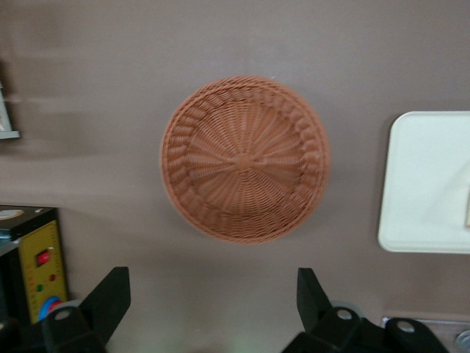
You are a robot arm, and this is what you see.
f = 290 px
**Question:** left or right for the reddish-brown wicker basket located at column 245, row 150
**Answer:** right

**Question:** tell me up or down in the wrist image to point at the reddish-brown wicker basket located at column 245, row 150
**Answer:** up

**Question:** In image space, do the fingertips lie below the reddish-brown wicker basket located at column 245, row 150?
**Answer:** yes

